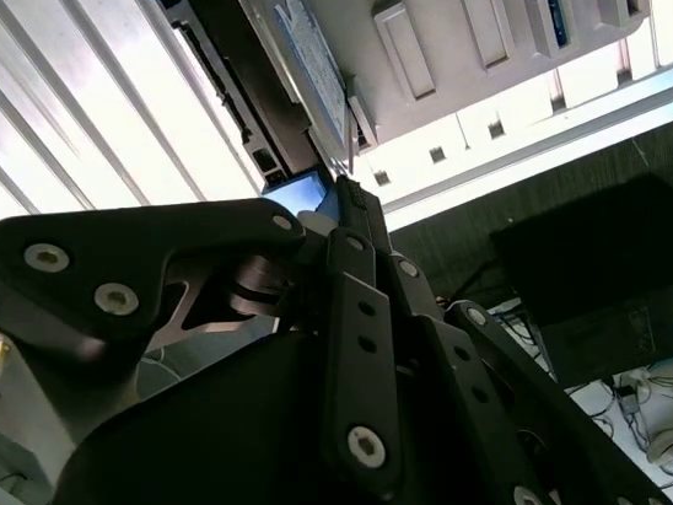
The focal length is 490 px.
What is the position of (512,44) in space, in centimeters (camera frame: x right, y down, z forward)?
(9.7, -11.5, 26.8)

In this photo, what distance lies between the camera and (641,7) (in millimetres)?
246

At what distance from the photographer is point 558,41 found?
0.840 ft

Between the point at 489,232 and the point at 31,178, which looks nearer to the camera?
the point at 31,178

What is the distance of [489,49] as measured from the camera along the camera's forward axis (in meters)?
0.271

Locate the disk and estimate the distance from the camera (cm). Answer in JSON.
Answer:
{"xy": [262, 60], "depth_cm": 14.2}

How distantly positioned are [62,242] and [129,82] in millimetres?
255

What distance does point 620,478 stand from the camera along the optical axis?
0.274 feet

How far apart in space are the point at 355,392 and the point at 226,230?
0.044m

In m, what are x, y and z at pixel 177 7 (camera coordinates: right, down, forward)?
(-0.045, -0.069, 0.134)

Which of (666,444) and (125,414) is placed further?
(666,444)

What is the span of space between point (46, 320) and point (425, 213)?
0.976 feet

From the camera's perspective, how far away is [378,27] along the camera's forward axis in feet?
0.861

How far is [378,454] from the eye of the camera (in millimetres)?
65

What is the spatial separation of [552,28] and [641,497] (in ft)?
0.784

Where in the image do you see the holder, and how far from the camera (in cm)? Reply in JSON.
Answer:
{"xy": [477, 25], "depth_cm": 26.4}

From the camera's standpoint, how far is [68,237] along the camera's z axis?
7.8 centimetres

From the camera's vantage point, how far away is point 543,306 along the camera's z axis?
101.8 cm

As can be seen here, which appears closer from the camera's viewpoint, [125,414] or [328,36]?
[125,414]
